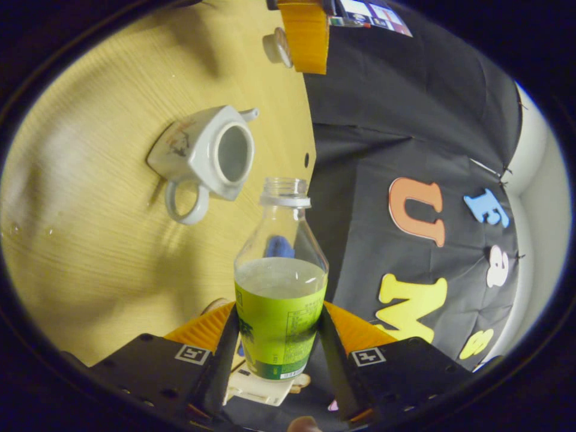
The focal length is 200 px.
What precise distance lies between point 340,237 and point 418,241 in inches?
13.16

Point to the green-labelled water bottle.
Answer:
(281, 300)

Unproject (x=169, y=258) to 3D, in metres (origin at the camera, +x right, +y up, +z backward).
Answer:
(-0.129, -0.051, -0.176)

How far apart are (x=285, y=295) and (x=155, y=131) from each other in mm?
188

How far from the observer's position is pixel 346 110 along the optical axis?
2.604ft

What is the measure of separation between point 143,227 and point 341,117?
3.305 feet

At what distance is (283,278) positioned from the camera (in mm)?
100

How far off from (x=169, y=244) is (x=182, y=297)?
0.080m

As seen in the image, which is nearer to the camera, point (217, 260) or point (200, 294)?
point (200, 294)

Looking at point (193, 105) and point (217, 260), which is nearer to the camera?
point (193, 105)

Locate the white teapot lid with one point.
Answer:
(276, 47)

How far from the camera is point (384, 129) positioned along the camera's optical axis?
848 millimetres

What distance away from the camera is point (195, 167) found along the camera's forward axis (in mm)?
110

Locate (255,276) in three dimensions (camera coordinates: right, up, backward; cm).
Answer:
(-1.8, -3.9, -10.1)

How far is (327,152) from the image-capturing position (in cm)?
87.1

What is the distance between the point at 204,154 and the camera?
11.4cm

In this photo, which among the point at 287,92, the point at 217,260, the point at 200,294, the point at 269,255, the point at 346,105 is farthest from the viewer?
the point at 346,105

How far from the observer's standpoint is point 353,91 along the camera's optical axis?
0.683 meters

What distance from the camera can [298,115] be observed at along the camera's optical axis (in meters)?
0.548
